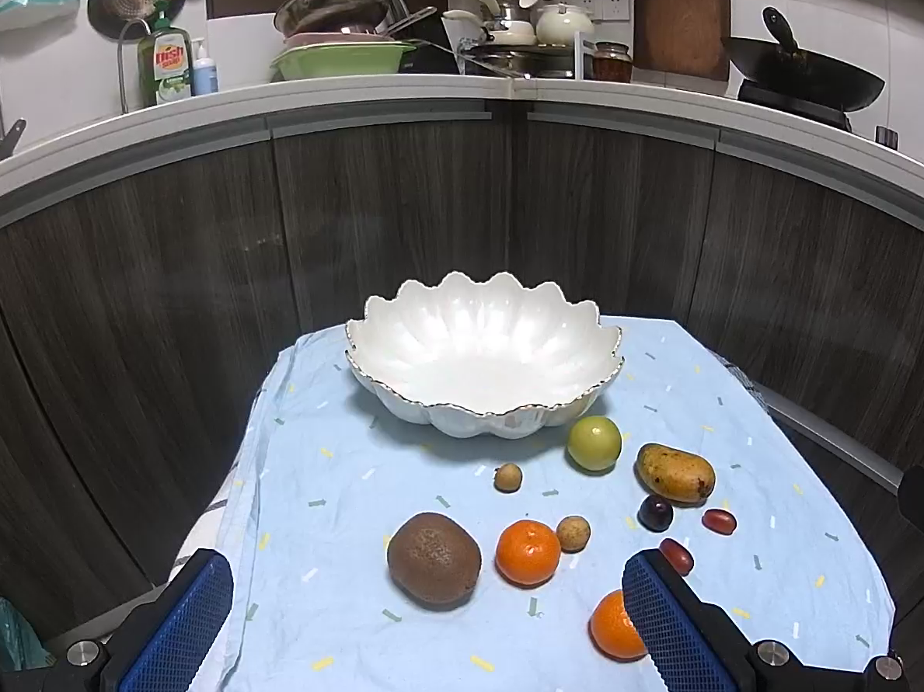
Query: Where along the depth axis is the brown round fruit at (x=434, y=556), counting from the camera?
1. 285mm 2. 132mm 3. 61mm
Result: 1
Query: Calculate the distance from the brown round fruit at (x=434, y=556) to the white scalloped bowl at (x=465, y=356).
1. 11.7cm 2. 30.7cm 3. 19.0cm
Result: 2
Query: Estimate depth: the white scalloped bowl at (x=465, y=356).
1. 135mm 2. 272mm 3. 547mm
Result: 3
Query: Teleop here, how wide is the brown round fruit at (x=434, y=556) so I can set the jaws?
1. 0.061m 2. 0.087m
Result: 1
